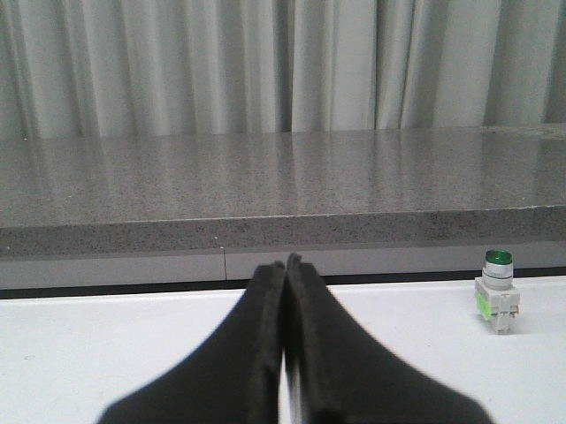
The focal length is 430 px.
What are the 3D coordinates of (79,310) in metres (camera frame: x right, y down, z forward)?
(-0.238, 0.138, 0.510)

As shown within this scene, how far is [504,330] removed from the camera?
442 millimetres

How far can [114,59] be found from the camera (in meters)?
1.087

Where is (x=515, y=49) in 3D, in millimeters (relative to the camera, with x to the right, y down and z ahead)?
(602, -371, 1139)

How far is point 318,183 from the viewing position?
0.655 m

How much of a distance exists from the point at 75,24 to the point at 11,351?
870mm

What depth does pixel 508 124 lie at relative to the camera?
114.3 centimetres

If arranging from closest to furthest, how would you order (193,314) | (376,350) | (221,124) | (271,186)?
(376,350), (193,314), (271,186), (221,124)

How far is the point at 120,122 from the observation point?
1.133 metres

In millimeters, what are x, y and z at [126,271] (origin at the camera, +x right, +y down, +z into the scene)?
(-196, 99, 541)

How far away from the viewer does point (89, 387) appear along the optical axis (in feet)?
1.275

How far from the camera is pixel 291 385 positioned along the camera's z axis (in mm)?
96

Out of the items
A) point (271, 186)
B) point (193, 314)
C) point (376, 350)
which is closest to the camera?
point (376, 350)

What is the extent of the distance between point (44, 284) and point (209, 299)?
0.208 metres

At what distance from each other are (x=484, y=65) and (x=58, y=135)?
3.635 ft

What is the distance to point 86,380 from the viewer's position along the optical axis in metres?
0.397

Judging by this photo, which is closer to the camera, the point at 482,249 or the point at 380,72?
the point at 482,249

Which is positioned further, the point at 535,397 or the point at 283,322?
the point at 535,397

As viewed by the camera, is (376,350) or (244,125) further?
(244,125)

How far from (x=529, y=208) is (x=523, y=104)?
31.15 inches

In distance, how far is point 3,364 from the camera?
0.420m

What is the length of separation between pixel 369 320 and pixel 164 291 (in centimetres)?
25.5

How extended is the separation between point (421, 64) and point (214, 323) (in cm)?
88.0
